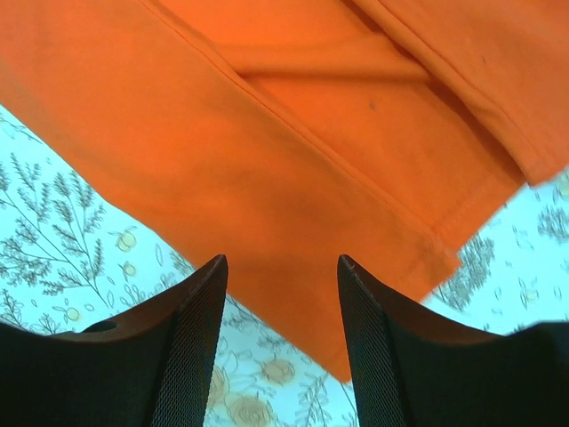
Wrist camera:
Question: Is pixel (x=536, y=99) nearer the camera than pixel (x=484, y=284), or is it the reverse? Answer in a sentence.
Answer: In the comparison between pixel (x=536, y=99) and pixel (x=484, y=284), the closer to the camera is pixel (x=536, y=99).

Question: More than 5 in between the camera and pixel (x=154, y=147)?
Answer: yep

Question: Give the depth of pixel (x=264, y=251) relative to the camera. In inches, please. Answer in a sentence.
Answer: Looking through the camera, pixel (x=264, y=251) is about 8.2 in away.

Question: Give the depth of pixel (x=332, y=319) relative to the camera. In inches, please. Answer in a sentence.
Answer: The range from the camera to pixel (x=332, y=319) is 8.4 in.

